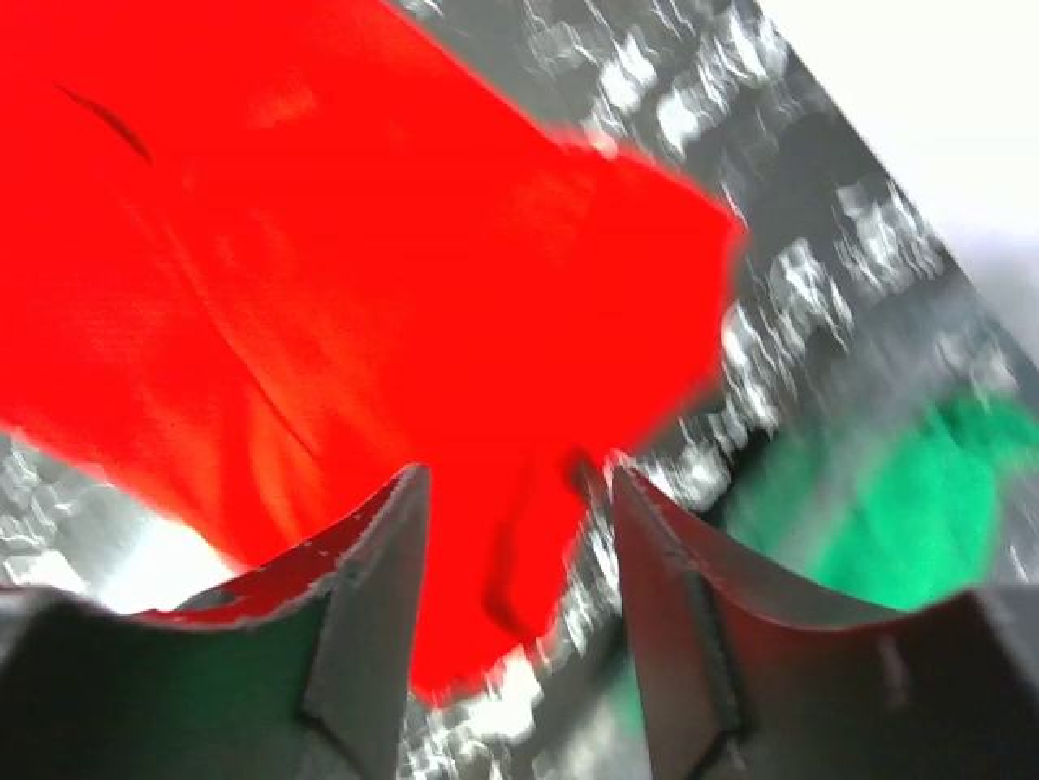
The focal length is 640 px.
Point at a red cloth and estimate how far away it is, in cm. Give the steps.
Location: (304, 268)
Edge pixels: (156, 504), (442, 54)
Size in pixels = √((442 - 156)² + (504 - 54)²) = 533 px
True size ≈ 22.6 cm
Depth = focal length · true size / size in pixels = 640 · 22.6 / 533 = 27.1 cm
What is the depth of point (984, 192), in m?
0.328
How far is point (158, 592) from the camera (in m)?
0.262
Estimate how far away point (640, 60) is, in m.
0.306
